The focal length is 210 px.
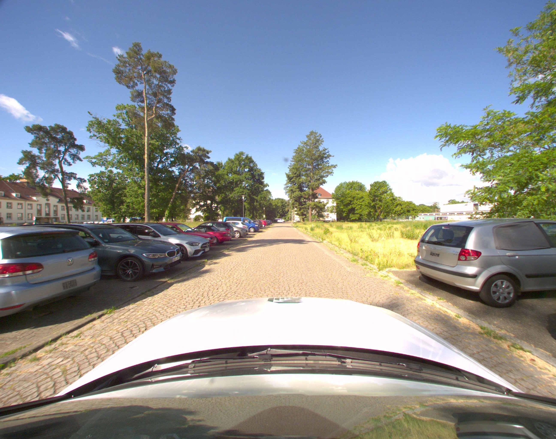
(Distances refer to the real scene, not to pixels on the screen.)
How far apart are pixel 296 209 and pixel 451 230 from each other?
63.0m

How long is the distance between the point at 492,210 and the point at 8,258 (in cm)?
1229

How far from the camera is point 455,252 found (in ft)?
12.8

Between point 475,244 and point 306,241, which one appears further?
point 306,241

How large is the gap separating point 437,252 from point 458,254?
1.65ft

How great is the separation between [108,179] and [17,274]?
7878 centimetres

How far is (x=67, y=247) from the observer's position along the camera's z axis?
356 cm

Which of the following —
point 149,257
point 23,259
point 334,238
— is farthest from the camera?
point 334,238

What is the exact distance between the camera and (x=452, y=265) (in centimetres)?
398

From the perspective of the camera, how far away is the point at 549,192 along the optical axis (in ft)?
18.3

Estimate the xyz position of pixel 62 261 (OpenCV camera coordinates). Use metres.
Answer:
(-3.67, 0.71, 3.47)

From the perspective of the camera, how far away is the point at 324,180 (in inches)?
2448

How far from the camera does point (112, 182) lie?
64165 mm

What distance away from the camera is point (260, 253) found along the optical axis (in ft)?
30.1

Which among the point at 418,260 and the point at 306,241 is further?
the point at 306,241

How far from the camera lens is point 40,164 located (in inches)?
1641

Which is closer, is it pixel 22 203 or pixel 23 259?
pixel 23 259

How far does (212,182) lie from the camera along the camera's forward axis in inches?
2424

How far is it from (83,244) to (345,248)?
31.0ft

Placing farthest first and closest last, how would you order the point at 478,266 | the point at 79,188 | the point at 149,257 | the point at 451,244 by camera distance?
the point at 79,188 → the point at 149,257 → the point at 451,244 → the point at 478,266

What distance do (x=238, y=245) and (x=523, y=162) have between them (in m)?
12.2

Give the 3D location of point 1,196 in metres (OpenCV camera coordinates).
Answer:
(-96.70, -7.29, 71.82)

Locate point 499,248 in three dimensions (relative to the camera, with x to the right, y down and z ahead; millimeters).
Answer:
(3787, 516, 3627)
